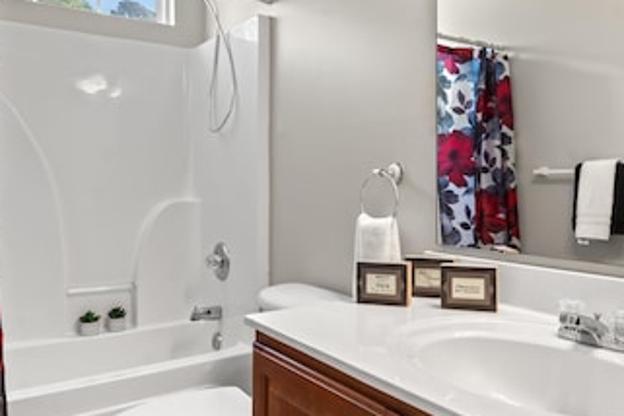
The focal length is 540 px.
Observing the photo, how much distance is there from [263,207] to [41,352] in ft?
4.04

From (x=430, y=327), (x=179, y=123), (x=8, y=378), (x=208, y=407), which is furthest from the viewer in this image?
(x=179, y=123)

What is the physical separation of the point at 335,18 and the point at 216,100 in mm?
988

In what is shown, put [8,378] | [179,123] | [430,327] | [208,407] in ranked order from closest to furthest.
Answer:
[430,327]
[208,407]
[8,378]
[179,123]

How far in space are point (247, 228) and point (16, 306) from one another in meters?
1.17

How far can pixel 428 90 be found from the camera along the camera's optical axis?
156cm

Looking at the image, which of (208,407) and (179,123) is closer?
(208,407)

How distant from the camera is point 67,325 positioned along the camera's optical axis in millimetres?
2770

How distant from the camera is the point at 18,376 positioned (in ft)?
8.38

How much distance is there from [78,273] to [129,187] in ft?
1.61

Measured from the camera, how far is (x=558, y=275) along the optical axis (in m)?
1.19

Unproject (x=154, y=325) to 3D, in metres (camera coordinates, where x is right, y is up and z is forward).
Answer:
(-0.79, -0.59, 2.88)

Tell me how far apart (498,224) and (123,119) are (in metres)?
2.19

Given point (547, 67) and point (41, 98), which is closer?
point (547, 67)

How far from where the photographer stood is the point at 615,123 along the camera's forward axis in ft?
3.65

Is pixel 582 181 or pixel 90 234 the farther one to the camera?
pixel 90 234

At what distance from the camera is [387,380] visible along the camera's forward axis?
34.8 inches

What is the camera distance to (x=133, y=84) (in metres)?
2.93

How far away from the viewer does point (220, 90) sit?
270cm

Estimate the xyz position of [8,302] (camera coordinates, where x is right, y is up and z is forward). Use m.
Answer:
(-1.37, -0.42, 2.64)

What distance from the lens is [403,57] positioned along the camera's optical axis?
1658mm

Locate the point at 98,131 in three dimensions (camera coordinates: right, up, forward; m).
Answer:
(-1.08, 0.40, 2.86)

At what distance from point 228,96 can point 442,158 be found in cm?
138
